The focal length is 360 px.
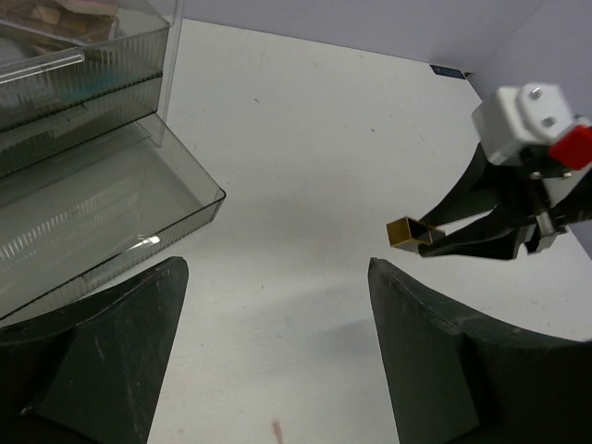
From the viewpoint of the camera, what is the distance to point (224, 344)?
0.352 meters

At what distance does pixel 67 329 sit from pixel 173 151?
388mm

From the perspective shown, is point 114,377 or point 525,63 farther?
point 525,63

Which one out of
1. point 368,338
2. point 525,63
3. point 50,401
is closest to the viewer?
point 50,401

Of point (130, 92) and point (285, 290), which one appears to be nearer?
point (130, 92)

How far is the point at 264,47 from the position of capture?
2.010 ft

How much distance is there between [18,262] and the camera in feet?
1.046

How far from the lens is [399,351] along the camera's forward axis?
11.0 centimetres

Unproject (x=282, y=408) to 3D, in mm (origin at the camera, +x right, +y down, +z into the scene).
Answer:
(-6, 174, 344)

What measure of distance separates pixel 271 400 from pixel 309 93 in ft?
1.516

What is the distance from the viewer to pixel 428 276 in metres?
0.501

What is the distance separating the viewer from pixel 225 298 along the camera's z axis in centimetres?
37.6

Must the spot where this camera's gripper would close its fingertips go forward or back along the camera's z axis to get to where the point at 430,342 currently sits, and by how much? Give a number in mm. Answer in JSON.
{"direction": "back", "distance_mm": 65}

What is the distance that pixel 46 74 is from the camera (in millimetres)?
253

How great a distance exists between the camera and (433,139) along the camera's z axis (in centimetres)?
67.7

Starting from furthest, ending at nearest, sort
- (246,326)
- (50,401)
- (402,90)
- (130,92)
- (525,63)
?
(525,63)
(402,90)
(246,326)
(130,92)
(50,401)

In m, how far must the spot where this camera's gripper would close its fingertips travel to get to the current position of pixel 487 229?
0.199

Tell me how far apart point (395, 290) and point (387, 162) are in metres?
0.506

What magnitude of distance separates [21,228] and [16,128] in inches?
4.37

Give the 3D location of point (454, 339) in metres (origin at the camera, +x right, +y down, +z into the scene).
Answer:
(0.033, 0.023, 0.072)

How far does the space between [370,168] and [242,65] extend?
0.847ft

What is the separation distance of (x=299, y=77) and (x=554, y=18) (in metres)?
0.591

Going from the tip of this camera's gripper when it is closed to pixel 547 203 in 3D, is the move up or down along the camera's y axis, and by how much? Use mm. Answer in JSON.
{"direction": "up", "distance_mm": 32}

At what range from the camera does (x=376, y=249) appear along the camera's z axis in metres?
0.488

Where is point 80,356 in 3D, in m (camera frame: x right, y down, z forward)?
(-0.045, 0.028, 0.077)

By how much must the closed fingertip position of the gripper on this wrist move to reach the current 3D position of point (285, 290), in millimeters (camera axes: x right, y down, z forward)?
(1, 56, 257)

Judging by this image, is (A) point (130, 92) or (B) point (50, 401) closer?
(B) point (50, 401)
